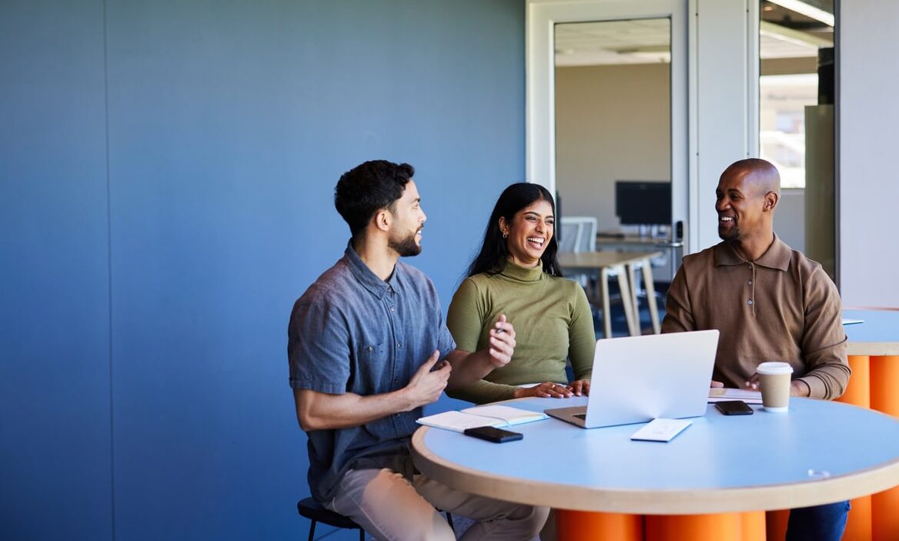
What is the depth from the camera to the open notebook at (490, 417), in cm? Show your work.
Edge pixels: (421, 425), (537, 412)
Actual span across the view ≈ 25.7 cm
Apparent span = √((537 - 421)² + (425 - 412)²) = 117 px
Focal length ≈ 970 px
Depth = focal length × actual span / apparent span = 970 × 25.7 / 117 = 213.1 cm
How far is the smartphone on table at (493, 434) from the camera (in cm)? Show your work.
Edge pixels: (469, 428), (518, 440)
Actual span across the view ≈ 10.4 cm
Apparent span = √((518 - 469)² + (440 - 428)²) = 50 px
Depth = focal length × actual span / apparent span = 970 × 10.4 / 50 = 201.8 cm
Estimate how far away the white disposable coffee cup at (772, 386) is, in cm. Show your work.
Edge pixels: (774, 361), (774, 411)
Actual span across the view ≈ 11.2 cm
Apparent span = 411 - 361 = 50 px
Depth = focal length × actual span / apparent span = 970 × 11.2 / 50 = 217.3 cm
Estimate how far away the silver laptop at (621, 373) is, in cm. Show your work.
Edge pixels: (544, 411), (709, 394)
Actual span across the view ≈ 34.4 cm
Apparent span = √((709 - 544)² + (411 - 394)²) = 166 px
Depth = focal length × actual span / apparent span = 970 × 34.4 / 166 = 201.0 cm
